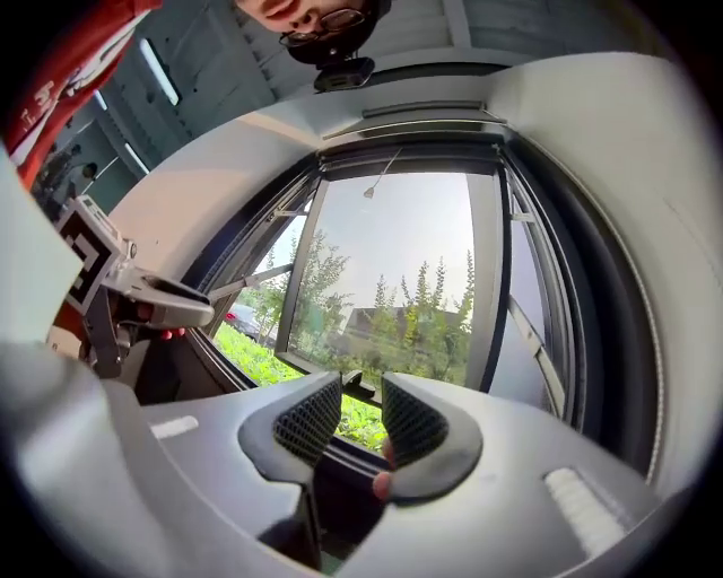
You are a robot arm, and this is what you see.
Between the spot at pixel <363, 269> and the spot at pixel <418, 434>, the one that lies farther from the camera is the spot at pixel <363, 269>.
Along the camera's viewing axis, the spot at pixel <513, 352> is 11in out.
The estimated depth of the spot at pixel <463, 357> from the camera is 16in.
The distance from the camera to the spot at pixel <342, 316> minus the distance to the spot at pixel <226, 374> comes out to 15in.
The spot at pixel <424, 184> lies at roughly 20in from the camera.
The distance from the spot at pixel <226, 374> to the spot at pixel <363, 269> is 18in.
